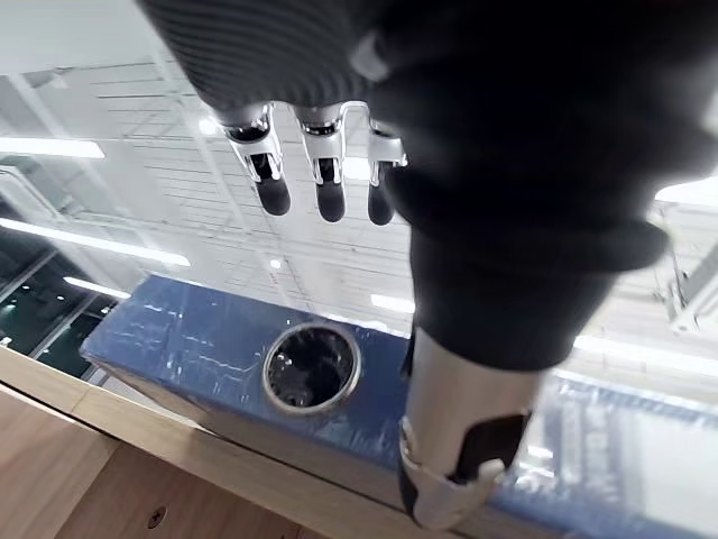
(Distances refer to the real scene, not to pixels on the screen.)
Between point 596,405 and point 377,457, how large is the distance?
7.1 centimetres

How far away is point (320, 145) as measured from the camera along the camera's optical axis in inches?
6.27

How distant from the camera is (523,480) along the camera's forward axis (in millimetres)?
99

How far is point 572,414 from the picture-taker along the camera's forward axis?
10.7cm

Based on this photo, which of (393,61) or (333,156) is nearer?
(393,61)

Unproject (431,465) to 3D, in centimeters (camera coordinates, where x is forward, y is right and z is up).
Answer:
(8.1, 1.5, -4.4)

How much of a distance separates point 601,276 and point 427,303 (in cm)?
2.7

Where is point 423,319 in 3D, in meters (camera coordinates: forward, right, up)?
(0.066, 0.011, -0.008)

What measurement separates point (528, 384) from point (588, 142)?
1.80 inches

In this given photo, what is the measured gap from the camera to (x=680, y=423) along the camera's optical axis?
10.3 cm

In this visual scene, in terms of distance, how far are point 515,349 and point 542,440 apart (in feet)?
0.206

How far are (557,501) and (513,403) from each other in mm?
50

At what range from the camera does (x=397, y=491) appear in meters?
0.112

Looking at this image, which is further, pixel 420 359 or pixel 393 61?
pixel 420 359

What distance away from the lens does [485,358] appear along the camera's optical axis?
0.205 ft

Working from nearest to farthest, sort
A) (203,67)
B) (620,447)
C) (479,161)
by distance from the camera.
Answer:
(479,161) → (203,67) → (620,447)

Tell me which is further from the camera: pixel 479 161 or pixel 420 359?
pixel 420 359

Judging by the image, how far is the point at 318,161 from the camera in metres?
0.171

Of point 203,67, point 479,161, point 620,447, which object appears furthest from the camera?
point 620,447

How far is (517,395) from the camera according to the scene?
2.69 inches

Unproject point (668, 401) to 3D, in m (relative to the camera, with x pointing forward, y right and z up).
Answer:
(0.107, 0.094, -0.038)

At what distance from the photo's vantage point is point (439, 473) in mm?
80

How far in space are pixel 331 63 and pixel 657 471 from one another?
13.5 cm
